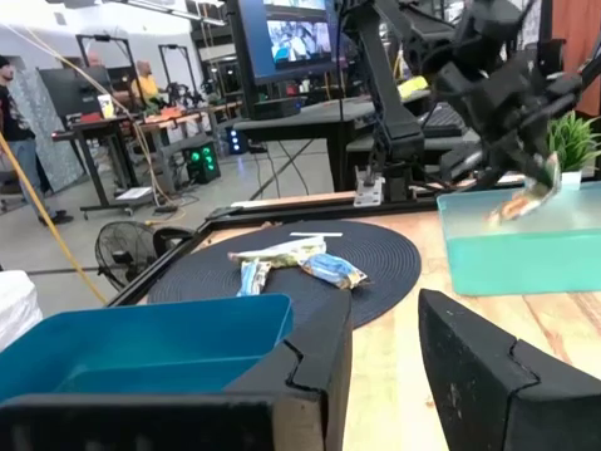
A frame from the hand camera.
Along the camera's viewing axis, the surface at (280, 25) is 1167 mm out.
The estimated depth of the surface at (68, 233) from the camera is 3791 mm.
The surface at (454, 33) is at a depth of 462 mm.
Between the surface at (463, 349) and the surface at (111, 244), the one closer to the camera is the surface at (463, 349).
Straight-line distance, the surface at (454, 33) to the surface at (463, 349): 488 mm.
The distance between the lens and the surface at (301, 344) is 73 mm.
